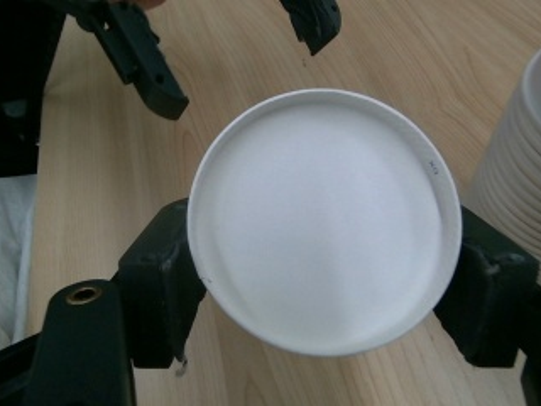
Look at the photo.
Question: Say how far pixel x=516, y=102 is from pixel x=298, y=307. Report lengths in inches.
Answer: 4.6

Question: Taking depth into account, what's the distance between pixel x=387, y=38 and pixel x=323, y=369, in inches?
Answer: 10.2

Question: In this picture, how far from the camera is pixel x=298, y=307, in inches?
Answer: 3.0

Question: Which of these two is further from the camera: pixel x=516, y=102, pixel x=496, y=364?
Answer: pixel x=516, y=102

Question: hey which is further back, pixel x=12, y=222 or pixel x=323, y=369
Answer: pixel x=12, y=222

